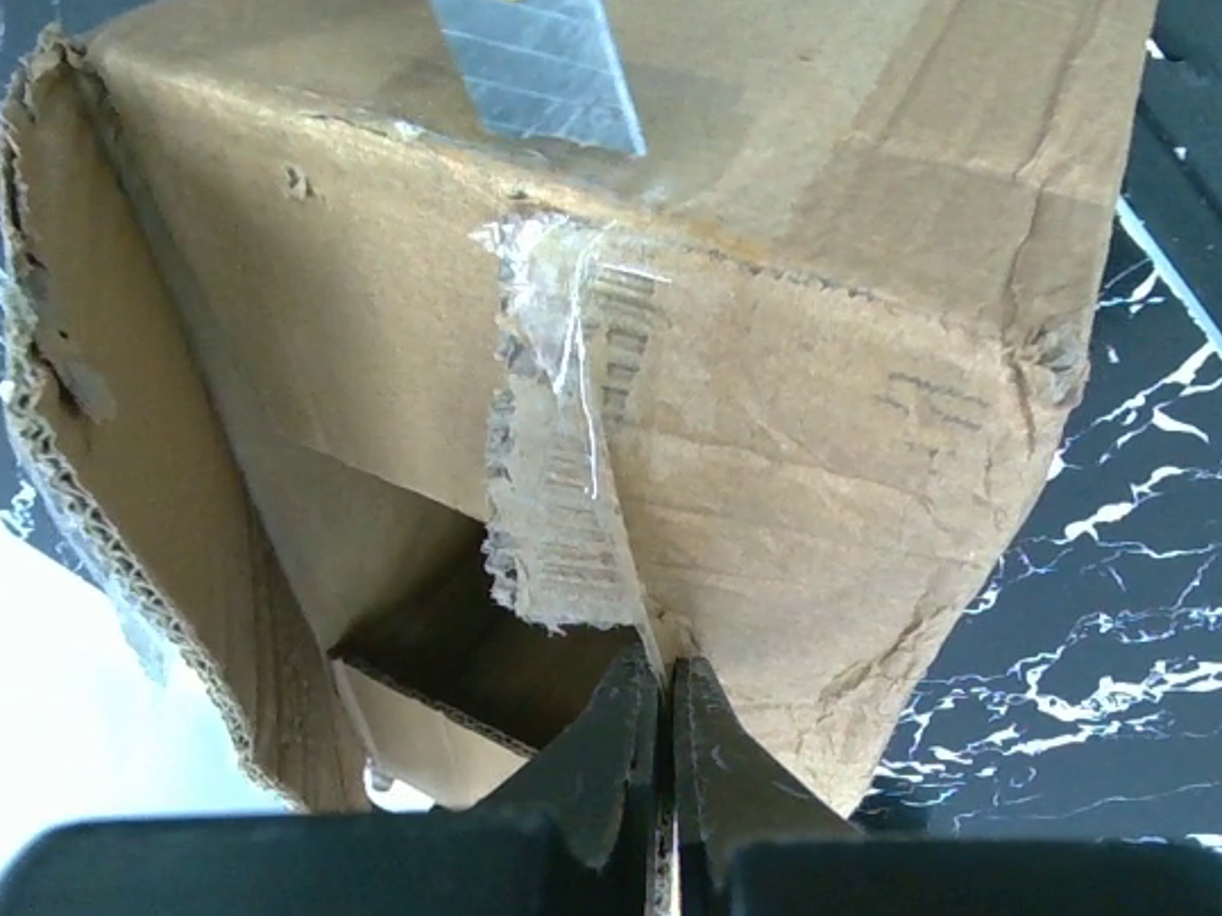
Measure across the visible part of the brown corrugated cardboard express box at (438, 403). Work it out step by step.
Real size ≈ 13.7 cm
Endpoints: (10, 403), (1073, 403)
Size in the image = 1073 − 10 = 1063 px
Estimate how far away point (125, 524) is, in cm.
13.7
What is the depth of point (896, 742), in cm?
50.9
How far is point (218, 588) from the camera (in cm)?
16.3
